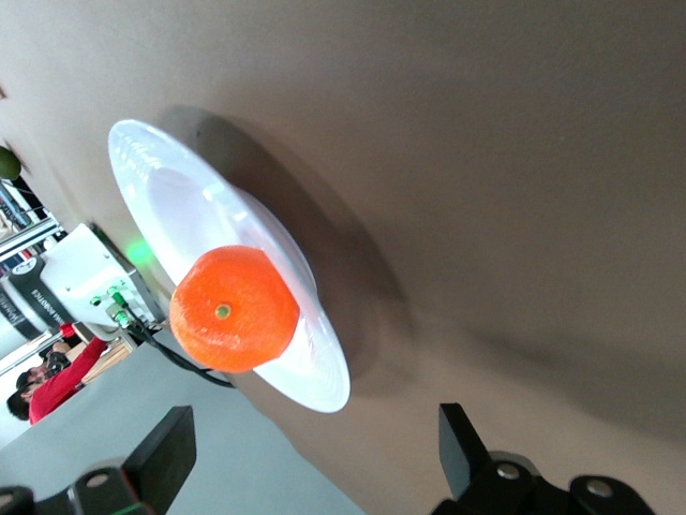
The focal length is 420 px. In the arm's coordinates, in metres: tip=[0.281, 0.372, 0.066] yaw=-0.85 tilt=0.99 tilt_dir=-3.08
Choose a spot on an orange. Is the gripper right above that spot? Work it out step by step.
Orange: pixel (234, 311)
Where the gripper would land: (416, 308)
Gap right in the picture ~ -0.074 m
Gap up in the picture ~ -0.018 m
Picture right, in the arm's axes = (cos(yaw), sin(yaw)) = (cos(-0.85), sin(-0.85)) = (0.660, -0.751)
Picture up, in the arm's axes = (-sin(yaw), cos(yaw)) = (0.751, 0.660)
Move = gap right * picture right + gap up * picture up = -0.074 * (0.660, -0.751) + (-0.018) * (0.751, 0.660) = (-0.062, 0.044) m
New position = tip + move = (0.281, 0.372) + (-0.062, 0.044) = (0.219, 0.416) m
Length of the move = sqrt((-0.062)**2 + 0.044**2) = 0.076 m
Lined up (within 0.02 m)? 0.076 >= 0.02, so no
